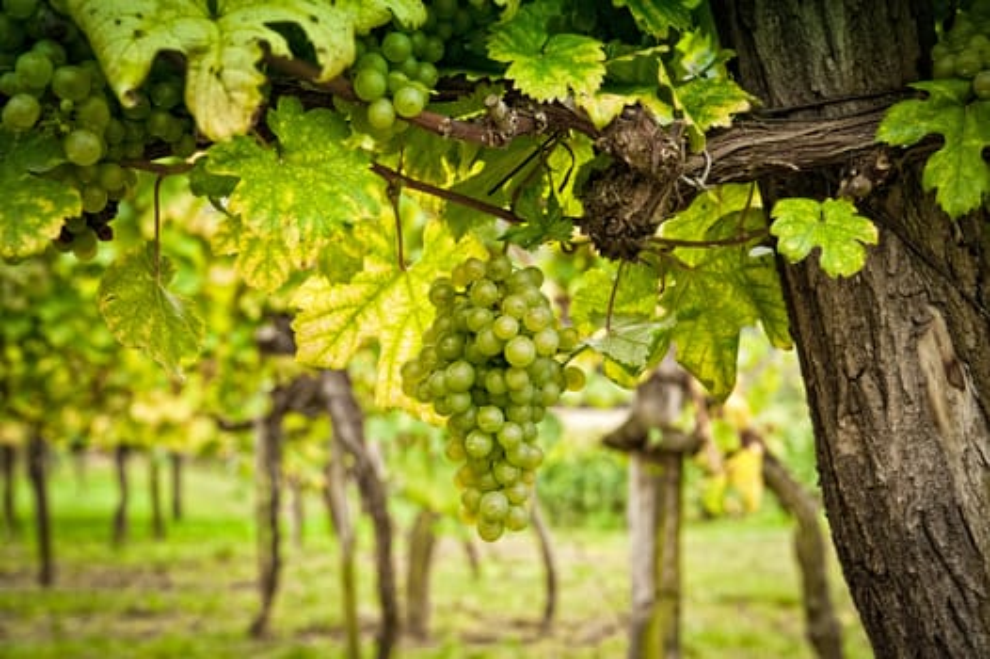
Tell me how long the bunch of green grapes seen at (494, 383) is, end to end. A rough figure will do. Approx. 167 mm.
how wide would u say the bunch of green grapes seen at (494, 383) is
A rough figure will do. Approx. 106 mm.
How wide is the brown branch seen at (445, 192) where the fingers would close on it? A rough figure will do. Approx. 5 mm.
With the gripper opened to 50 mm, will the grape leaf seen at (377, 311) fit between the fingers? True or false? False.
